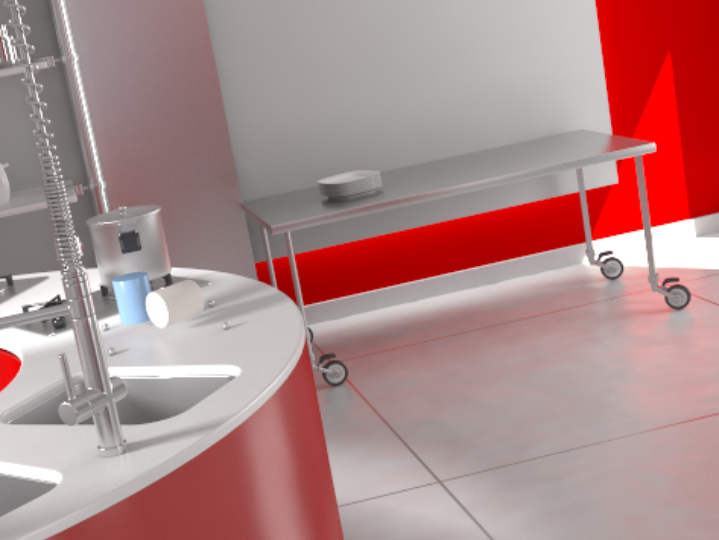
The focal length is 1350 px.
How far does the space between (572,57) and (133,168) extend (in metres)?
1.99

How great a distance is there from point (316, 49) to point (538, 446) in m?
2.21

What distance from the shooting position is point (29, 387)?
2649mm

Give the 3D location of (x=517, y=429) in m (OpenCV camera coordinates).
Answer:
(0.52, 0.53, 4.48)

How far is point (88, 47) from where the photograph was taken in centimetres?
545

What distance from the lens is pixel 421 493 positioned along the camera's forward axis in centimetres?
409

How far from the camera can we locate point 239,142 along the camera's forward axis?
5736 millimetres

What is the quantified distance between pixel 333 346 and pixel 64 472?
147 inches

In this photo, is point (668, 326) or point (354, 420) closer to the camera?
point (354, 420)

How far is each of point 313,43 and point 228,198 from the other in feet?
2.46

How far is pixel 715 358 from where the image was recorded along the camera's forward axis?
486 cm

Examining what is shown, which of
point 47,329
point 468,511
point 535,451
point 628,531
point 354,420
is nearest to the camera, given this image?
point 47,329

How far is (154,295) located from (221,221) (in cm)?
288

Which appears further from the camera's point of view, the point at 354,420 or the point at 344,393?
the point at 344,393

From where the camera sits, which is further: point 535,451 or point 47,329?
point 535,451

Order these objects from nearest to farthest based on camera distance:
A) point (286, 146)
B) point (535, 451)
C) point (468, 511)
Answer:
point (468, 511) → point (535, 451) → point (286, 146)

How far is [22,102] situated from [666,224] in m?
3.11

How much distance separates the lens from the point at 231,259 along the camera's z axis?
575 cm

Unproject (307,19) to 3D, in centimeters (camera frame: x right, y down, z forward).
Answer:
(-22, -106, 571)

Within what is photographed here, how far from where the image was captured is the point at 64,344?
295cm

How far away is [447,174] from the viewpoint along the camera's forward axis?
18.0ft

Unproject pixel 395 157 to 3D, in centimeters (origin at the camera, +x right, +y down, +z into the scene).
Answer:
(16, -49, 592)

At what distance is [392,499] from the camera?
13.4 feet
